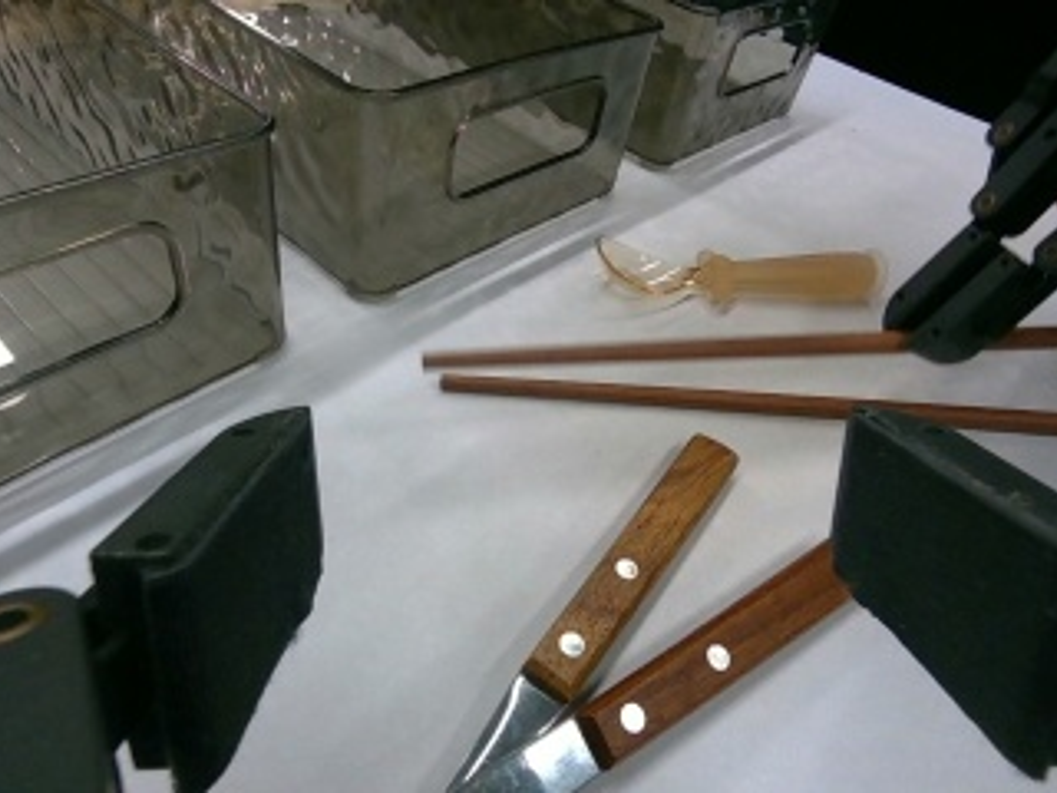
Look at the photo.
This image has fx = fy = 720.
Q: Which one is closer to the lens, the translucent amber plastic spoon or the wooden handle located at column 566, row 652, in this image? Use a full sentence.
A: Checking the translucent amber plastic spoon against the wooden handle located at column 566, row 652, the one with less depth is the wooden handle.
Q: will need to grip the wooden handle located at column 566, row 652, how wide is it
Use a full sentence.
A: Measured across, the wooden handle located at column 566, row 652 comes to 1.4 centimeters.
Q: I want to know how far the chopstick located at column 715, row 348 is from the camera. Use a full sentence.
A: The depth at the chopstick located at column 715, row 348 is 26.5 centimeters.
